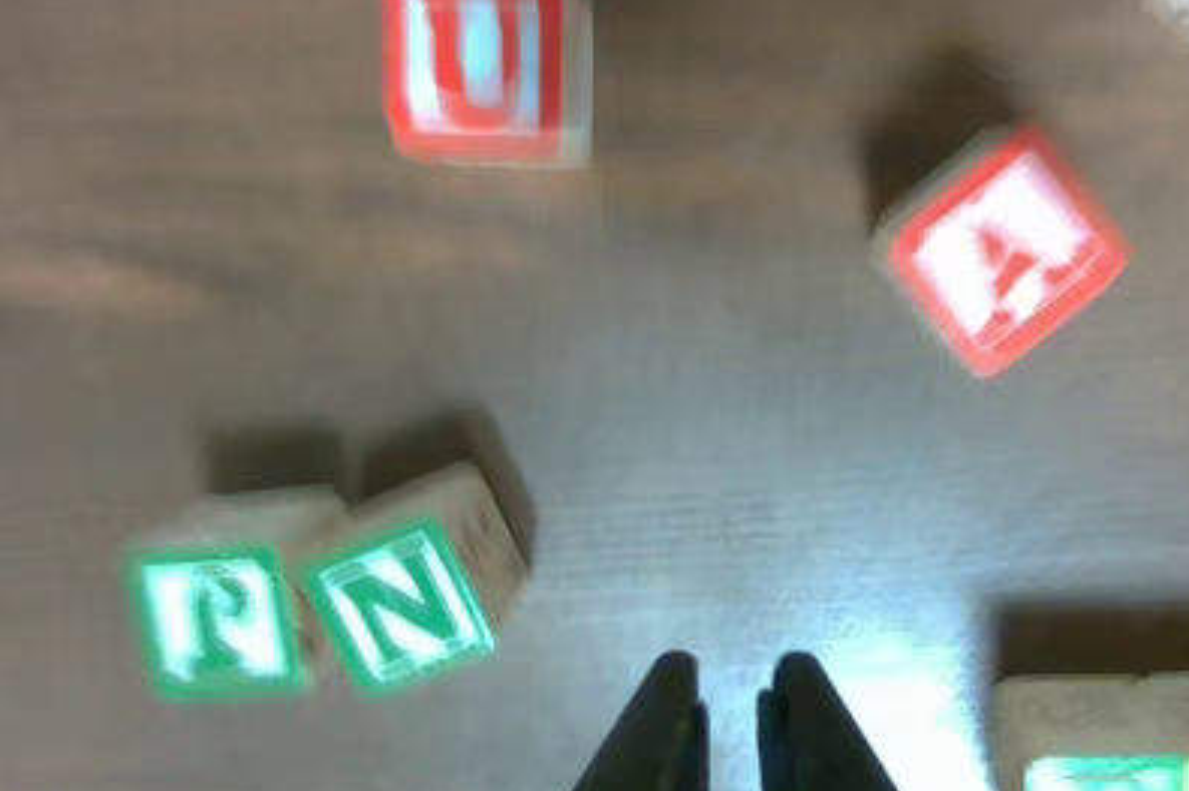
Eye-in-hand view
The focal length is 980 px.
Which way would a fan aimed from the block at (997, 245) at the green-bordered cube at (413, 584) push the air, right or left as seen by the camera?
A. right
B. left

B

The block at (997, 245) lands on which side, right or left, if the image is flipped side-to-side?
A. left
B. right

A

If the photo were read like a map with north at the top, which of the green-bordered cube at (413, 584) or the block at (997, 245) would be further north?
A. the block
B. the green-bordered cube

A

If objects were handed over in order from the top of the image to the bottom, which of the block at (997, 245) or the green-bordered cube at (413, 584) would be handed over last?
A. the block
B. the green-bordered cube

B

